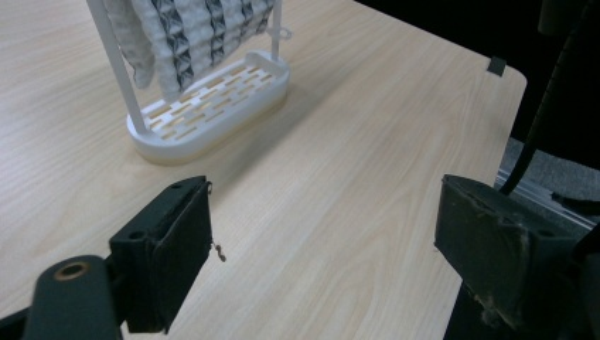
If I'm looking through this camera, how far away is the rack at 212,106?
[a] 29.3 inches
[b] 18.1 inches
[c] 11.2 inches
[c]

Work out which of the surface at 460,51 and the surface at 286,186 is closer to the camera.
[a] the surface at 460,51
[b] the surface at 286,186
[b]

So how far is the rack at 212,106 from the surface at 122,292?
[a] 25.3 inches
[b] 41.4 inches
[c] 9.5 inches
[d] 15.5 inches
[c]

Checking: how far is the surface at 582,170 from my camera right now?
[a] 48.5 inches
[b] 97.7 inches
[a]

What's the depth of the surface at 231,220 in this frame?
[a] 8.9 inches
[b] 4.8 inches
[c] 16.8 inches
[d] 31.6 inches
[a]

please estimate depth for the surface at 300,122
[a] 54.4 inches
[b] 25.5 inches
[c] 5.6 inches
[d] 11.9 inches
[d]

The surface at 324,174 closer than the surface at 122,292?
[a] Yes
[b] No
[b]

